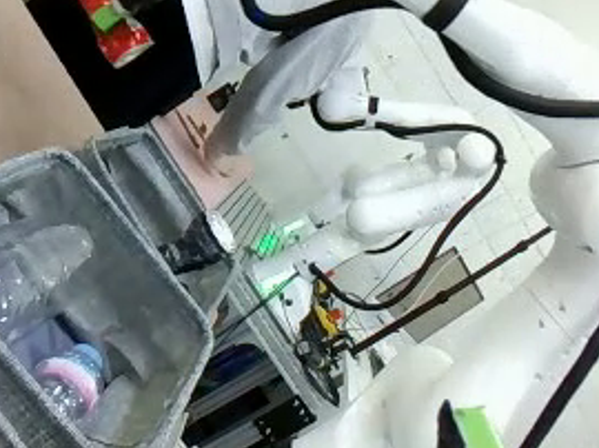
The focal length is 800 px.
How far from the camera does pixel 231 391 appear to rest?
2420mm

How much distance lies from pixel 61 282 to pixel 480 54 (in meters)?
0.45

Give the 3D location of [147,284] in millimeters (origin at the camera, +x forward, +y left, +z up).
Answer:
(705, 135, -54)

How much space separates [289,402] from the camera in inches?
88.62

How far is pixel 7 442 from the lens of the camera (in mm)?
399

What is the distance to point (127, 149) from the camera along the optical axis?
1001mm

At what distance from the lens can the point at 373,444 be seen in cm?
96.2

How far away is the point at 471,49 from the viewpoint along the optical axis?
0.76 meters

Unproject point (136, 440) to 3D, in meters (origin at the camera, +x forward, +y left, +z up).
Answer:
(0.549, 0.113, -0.154)

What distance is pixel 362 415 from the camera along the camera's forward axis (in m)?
0.99

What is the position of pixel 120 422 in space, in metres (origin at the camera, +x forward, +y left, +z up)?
(0.613, 0.139, -0.158)

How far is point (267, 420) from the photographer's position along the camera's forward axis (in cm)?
224.6

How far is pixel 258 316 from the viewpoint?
2190 mm
